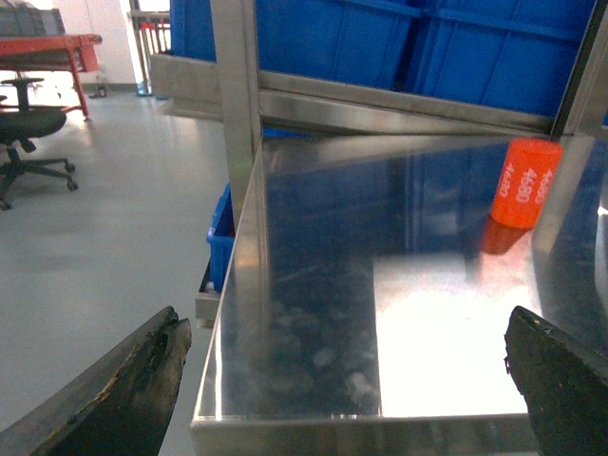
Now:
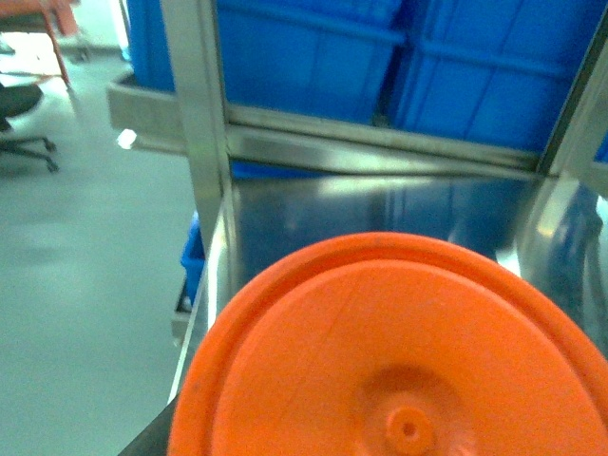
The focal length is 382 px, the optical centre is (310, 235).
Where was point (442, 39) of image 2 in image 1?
[456, 6]
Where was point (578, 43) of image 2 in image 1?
[584, 5]
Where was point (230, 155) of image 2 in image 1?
[262, 117]
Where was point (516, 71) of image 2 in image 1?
[526, 35]
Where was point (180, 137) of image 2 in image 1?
[214, 102]
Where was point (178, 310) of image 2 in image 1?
[201, 291]
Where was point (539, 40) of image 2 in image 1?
[547, 4]
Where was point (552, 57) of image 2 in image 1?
[560, 21]
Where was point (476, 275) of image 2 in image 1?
moved
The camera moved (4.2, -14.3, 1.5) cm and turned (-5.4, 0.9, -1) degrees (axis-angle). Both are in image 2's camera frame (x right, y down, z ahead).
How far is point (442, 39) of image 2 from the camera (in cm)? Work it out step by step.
Same point in image 1: (456, 6)
Lens distortion: small
Corrected for the turn = (456, 6) rotated by (5.4, -0.9, 1) degrees = (463, -42)
Shift in y = -42 - 39 = -81 px
Pixels from centre = -42 - 235 = -277 px
Depth = (focal length * move down - pixels from centre * move ahead) / shift = (382 * (-14.3) - (-277) * 1.5) / (-81) = (-5462.6 - (-415.5)) / (-81) = -5047.1 / (-81) = 62.3 cm
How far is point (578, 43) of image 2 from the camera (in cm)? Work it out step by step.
Same point in image 1: (584, 5)
Lens distortion: small
Corrected for the turn = (584, 5) rotated by (5.4, -0.9, 1) degrees = (597, -39)
Shift in y = -39 - 43 = -82 px
Pixels from centre = -39 - 235 = -274 px
Depth = (focal length * move down - pixels from centre * move ahead) / shift = (382 * (-14.3) - (-274) * 1.5) / (-82) = (-5462.6 - (-411)) / (-82) = -5051.6 / (-82) = 61.6 cm
